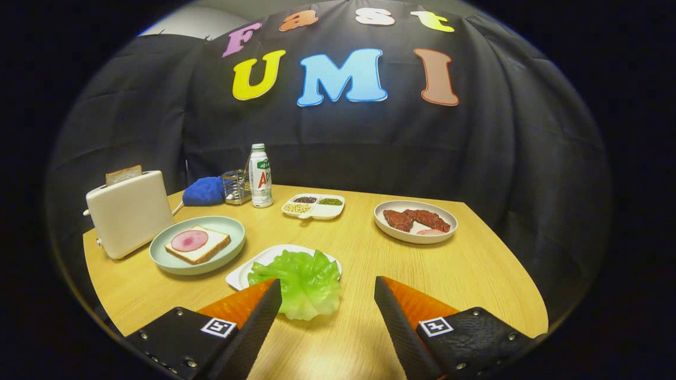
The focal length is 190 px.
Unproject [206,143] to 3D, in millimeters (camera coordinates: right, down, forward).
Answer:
(-749, -330, 900)

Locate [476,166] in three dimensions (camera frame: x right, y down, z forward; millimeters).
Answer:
(480, -107, 543)

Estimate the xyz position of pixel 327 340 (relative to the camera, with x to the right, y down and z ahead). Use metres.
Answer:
(-0.008, 0.146, 0.114)

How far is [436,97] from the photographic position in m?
0.506

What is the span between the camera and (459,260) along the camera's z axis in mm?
226

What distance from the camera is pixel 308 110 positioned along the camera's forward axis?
2.232 feet

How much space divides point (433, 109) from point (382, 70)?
9.06 inches

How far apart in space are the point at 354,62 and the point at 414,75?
222mm

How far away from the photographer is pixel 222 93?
777mm

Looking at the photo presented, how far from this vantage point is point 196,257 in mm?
191

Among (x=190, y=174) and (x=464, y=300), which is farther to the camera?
(x=190, y=174)

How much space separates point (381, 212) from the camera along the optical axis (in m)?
0.393

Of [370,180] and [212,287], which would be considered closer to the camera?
[212,287]

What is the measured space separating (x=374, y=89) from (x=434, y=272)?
0.635 metres

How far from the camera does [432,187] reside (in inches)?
24.59

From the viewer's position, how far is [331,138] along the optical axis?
687 millimetres

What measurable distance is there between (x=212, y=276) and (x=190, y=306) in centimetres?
6.5

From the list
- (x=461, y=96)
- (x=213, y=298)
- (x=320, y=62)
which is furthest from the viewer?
(x=320, y=62)

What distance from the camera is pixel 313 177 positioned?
2.471 ft

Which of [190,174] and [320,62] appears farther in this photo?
[190,174]

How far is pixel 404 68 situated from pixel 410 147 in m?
0.332

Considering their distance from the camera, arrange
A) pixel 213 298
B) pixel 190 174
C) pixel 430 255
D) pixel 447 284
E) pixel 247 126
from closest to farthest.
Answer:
pixel 213 298 → pixel 447 284 → pixel 430 255 → pixel 247 126 → pixel 190 174

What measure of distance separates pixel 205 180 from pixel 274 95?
0.504m
